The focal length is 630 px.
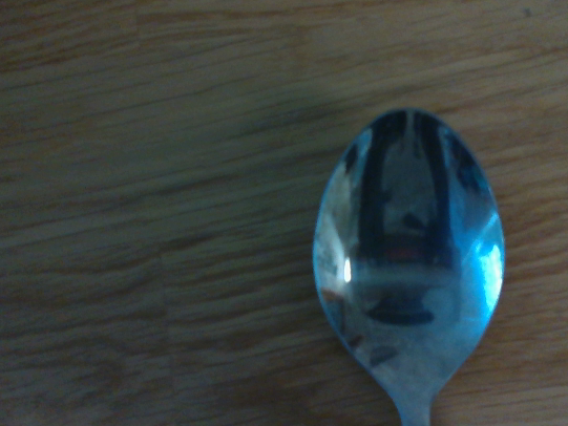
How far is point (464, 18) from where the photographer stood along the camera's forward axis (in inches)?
6.47

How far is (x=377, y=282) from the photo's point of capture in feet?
0.445

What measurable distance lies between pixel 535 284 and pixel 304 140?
6.6 cm

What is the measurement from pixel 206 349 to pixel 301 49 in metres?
0.080

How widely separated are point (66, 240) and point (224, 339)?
47 mm

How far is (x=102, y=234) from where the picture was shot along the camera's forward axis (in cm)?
16.2

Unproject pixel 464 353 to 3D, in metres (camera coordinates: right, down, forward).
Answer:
(0.039, 0.030, 0.139)

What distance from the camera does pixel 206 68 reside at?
6.56 inches

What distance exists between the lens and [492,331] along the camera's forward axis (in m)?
0.153

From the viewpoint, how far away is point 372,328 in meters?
0.138

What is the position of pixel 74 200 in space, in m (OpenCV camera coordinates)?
(-0.054, -0.003, 0.164)

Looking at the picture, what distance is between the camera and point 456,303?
5.36 inches

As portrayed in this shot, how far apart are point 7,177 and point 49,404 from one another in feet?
0.190

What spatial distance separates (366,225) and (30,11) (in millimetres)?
109

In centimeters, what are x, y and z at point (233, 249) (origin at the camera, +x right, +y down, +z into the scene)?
(-1.3, 0.9, 16.0)

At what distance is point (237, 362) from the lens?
15.6 centimetres

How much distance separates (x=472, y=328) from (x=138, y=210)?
8.5 centimetres

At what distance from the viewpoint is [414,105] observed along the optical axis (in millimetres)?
162
